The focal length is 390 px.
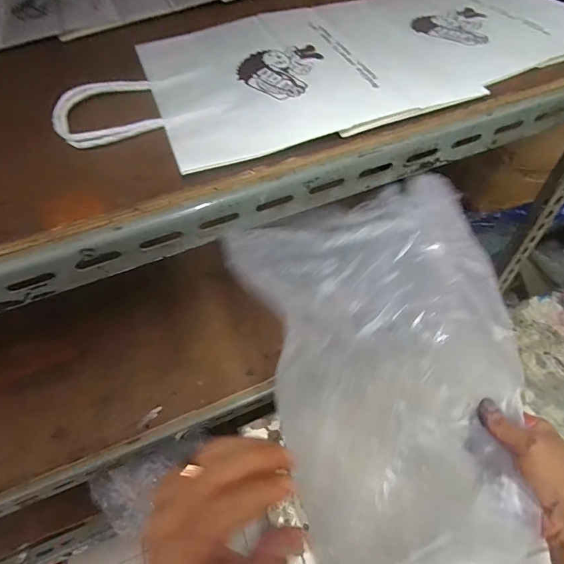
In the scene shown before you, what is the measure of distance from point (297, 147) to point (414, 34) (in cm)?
23.6

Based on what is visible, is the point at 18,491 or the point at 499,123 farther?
the point at 18,491

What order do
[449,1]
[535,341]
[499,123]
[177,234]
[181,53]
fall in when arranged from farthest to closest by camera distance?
1. [535,341]
2. [449,1]
3. [181,53]
4. [499,123]
5. [177,234]

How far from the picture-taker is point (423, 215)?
1.106 ft

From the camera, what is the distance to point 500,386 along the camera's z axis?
1.291 ft

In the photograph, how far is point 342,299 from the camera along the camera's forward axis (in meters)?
0.32

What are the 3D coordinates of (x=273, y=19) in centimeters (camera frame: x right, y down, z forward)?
(-1.0, -30.1, 44.6)

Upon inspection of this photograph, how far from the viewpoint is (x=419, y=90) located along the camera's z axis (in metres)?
0.35

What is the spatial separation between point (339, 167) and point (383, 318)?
0.14 m

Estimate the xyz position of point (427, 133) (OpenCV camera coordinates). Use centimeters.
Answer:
(13.0, -13.3, 34.8)

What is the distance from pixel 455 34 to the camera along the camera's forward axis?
1.398ft

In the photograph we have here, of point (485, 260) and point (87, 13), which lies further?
point (87, 13)

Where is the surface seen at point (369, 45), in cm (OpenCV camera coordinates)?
(9.1, -24.9, 40.9)

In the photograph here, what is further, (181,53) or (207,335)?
(207,335)

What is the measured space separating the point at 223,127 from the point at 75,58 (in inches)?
11.40

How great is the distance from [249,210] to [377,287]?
0.412ft

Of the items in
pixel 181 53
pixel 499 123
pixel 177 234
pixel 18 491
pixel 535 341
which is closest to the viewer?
pixel 177 234

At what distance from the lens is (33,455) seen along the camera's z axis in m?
0.57

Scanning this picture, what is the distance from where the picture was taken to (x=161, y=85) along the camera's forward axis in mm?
389

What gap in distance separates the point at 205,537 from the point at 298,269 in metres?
0.19

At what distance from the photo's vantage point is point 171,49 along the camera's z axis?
1.377 feet

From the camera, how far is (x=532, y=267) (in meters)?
1.24

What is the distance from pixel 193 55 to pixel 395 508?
1.694ft
